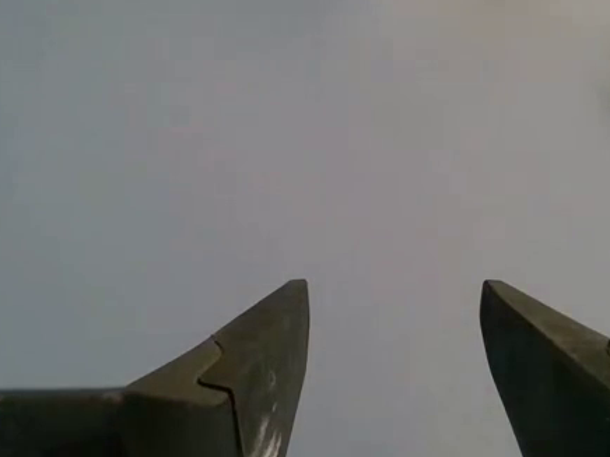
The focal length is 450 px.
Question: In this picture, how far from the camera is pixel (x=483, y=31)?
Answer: The camera is 0.363 m from pixel (x=483, y=31).

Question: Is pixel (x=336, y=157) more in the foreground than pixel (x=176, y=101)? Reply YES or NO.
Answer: YES

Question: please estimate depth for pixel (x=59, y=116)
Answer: 0.354 m or so.

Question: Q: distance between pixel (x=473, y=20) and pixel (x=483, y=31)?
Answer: Somewhere around 0.017 m.

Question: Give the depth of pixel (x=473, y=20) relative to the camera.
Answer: Pixel (x=473, y=20) sits about 0.373 m away.

